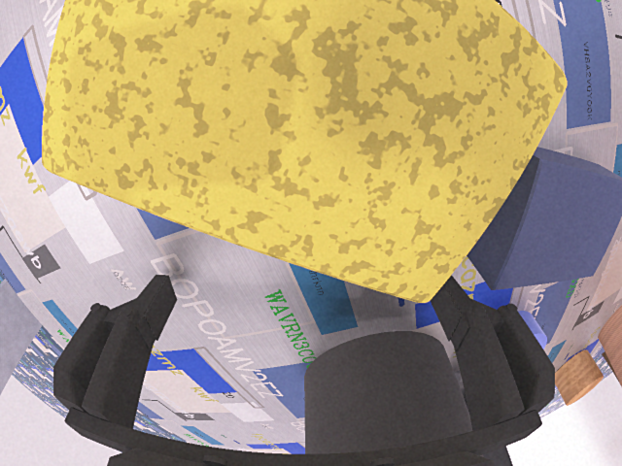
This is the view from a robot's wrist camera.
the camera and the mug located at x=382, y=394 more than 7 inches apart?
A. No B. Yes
A.
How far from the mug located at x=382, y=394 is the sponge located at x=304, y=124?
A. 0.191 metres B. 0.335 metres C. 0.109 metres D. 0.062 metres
C.
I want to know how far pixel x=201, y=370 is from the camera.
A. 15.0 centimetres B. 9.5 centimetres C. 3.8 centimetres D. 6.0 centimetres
A.
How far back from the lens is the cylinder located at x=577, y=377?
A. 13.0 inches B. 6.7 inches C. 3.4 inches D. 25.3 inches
B.
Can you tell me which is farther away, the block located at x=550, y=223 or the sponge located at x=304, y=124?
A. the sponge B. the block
B.
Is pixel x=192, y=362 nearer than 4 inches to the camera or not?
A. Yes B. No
B.
